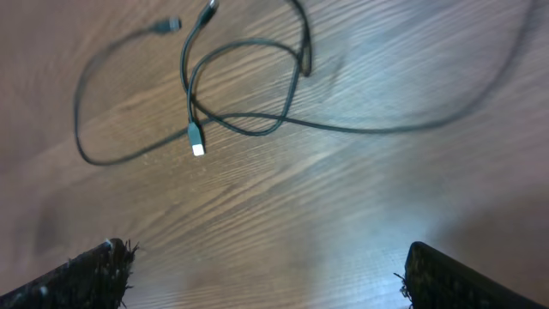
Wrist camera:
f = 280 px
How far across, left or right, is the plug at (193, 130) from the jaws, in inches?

Left by 3.9 inches.

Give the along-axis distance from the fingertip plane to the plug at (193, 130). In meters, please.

0.255 meters.

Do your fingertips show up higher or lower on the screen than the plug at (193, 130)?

Lower.

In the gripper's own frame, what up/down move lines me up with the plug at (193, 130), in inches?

Down by 1.8 inches.

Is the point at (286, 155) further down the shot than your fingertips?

No.

